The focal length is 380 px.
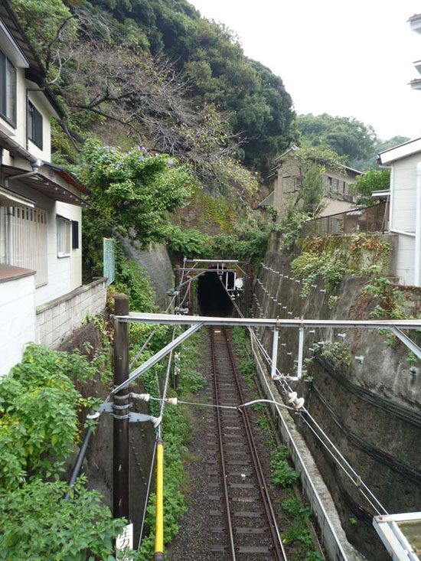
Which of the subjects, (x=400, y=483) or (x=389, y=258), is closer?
(x=400, y=483)

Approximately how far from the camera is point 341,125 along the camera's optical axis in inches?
1945

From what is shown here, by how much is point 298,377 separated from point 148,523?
6333 millimetres

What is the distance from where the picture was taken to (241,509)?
9500 mm

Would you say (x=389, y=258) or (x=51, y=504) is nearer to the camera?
(x=51, y=504)

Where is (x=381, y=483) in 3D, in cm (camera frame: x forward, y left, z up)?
(704, -321, -380)

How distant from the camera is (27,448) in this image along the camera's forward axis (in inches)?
164

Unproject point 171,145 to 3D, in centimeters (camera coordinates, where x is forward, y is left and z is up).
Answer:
(2111, 222, 758)

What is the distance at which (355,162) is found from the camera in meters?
54.1

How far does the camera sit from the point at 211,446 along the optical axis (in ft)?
40.2

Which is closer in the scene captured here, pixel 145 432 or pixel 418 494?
pixel 418 494

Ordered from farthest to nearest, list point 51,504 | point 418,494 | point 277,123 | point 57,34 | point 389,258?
point 277,123 → point 57,34 → point 389,258 → point 418,494 → point 51,504

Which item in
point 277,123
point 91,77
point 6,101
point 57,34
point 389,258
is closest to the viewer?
point 6,101

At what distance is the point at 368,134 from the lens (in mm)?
51156

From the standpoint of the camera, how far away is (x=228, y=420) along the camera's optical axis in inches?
548

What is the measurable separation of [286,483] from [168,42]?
32.2 metres

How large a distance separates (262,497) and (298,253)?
1003 cm

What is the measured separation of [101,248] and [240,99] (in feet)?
77.4

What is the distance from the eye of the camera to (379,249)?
400 inches

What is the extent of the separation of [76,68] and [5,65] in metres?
14.7

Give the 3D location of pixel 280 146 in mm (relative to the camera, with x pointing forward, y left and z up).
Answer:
(35781, -6680, 12777)

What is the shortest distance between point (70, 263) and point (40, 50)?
1104 cm

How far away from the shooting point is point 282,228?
2127cm
